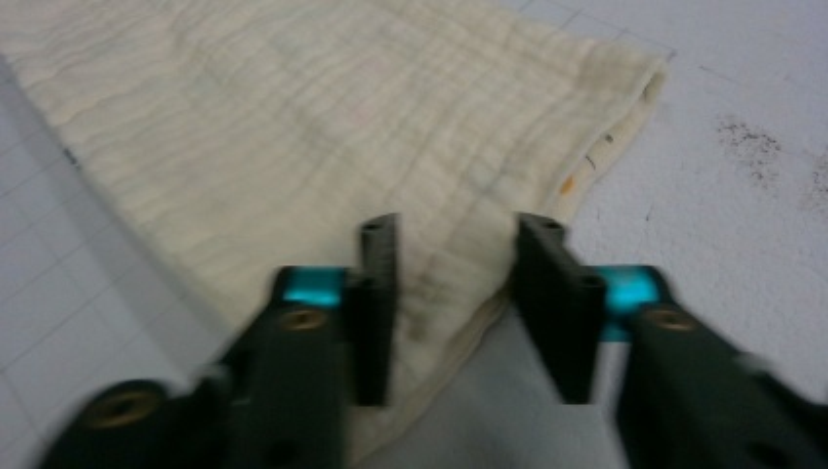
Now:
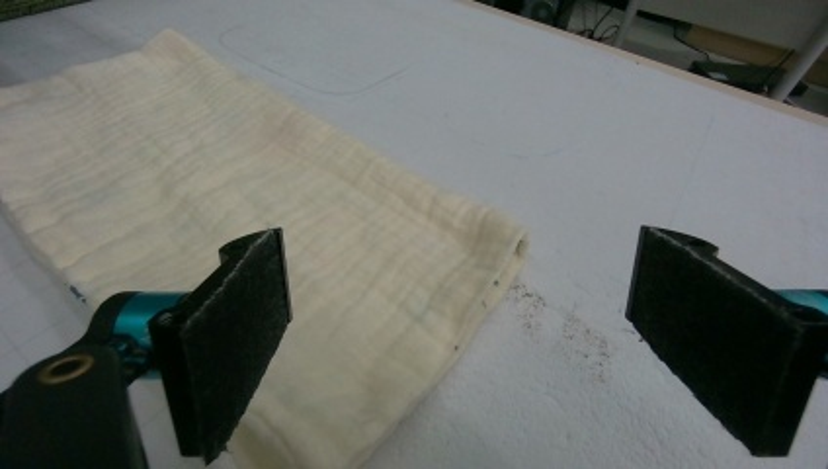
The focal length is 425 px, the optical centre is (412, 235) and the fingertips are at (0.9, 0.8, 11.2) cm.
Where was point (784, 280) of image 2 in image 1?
out of view
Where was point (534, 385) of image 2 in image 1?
[780, 252]
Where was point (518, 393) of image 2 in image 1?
[757, 262]
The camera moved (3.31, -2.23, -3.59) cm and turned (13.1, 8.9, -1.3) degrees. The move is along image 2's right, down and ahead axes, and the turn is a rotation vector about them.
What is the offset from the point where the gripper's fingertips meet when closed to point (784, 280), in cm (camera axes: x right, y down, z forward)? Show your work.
Match in image 1: out of view, so can't triangulate
Depth ≈ 20.2 cm
Right of the camera ≈ 17.9 cm
Down from the camera ≈ 2.2 cm
Offset = (right, down, depth) - fingertips = (17.9, 2.2, 20.2) - (0.9, 0.8, 11.2) = (17.0, 1.4, 9.0) cm
Between the fingers? no
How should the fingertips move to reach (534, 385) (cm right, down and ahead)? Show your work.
Match in image 1: (780, 252)
Lens distortion: small
With the camera's turn undone = (780, 252) rotated by (-13.1, -8.9, 1.3) degrees = (686, 352)
Disparity in x = 686 - 534 = 152 px
Pixels from centre = 686 - 412 = 274 px
Depth = (focal length * move right - pixels from centre * move ahead) / disparity = (425 * 3.31 - 274 * (-3.59)) / 152 = (1406.75 - (-983.66)) / 152 = 2390.41 / 152 = 15.7 cm
Right of the camera = (x - centre x) * depth / focal length = (534 - 412) * 15.7 / 425 = 4.5 cm
Down from the camera = (y - centre y) * depth / focal length = (385 - 235) * 15.7 / 425 = 5.5 cm
Offset = (right, down, depth) - fingertips = (4.5, 5.5, 15.7) - (0.9, 0.8, 11.2) = (3.6, 4.7, 4.5) cm
Between the fingers? no
